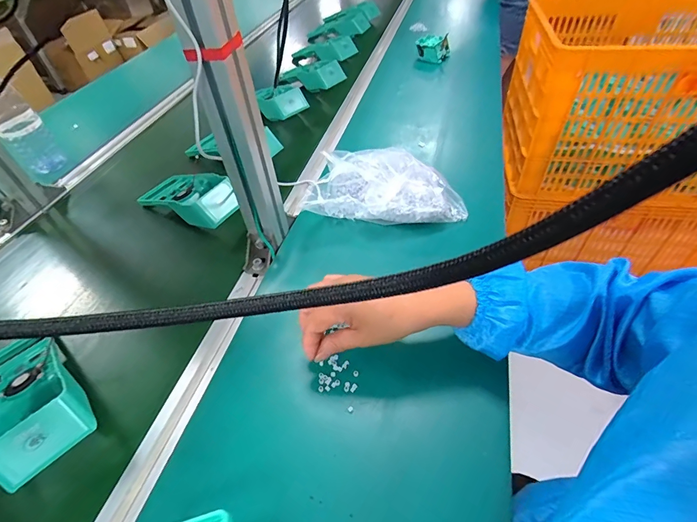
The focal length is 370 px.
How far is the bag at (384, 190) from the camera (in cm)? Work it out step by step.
Opposite edges: (300, 207), (466, 207)
True size ≈ 24.8 cm
Size in the image = 466 - 300 = 166 px
Distance from the camera = focal length · true size / size in the image = 370 · 24.8 / 166 = 55.3 cm
